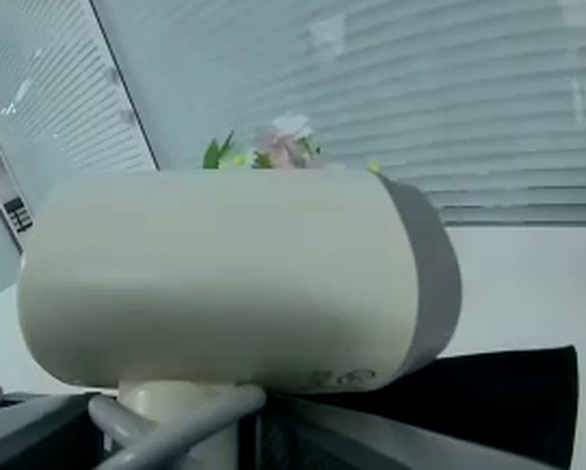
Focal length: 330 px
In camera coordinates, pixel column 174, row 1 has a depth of 456 mm.
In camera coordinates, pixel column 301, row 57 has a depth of 442 mm.
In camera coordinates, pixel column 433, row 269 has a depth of 81 mm.
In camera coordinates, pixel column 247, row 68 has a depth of 481 mm.
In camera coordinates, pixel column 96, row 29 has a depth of 530 mm.
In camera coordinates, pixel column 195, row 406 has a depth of 70 mm.
